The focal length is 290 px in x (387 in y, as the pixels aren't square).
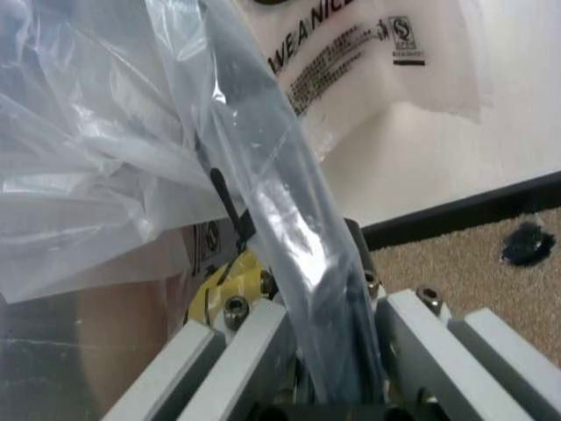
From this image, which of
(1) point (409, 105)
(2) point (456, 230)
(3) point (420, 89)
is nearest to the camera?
(3) point (420, 89)

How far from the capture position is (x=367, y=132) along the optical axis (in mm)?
380

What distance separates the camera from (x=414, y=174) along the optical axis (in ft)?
1.349

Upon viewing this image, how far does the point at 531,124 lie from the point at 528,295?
0.523 feet

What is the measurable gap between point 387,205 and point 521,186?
0.173 metres

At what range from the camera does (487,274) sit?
39.4 centimetres

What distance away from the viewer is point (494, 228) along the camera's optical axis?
0.412 metres

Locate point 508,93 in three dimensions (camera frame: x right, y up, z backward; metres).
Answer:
(0.261, 0.100, -0.318)

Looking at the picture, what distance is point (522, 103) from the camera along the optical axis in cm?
32.1

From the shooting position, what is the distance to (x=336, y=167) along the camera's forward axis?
422 millimetres

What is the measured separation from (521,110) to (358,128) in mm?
182

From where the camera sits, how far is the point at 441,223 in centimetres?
44.1

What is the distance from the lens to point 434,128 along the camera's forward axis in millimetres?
364

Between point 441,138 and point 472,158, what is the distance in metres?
0.051

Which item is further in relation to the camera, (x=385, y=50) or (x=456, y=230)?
(x=456, y=230)

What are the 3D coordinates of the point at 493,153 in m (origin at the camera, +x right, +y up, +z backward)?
(0.281, 0.056, -0.366)

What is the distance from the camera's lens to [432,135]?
37.0cm

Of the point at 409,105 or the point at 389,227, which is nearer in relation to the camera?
the point at 409,105

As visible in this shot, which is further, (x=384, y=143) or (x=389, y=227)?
(x=389, y=227)

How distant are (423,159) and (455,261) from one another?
13.2cm

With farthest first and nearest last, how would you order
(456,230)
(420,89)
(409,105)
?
(456,230)
(409,105)
(420,89)

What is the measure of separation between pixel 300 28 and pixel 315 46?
0.023m

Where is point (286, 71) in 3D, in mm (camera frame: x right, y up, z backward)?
(9, 117, -317)
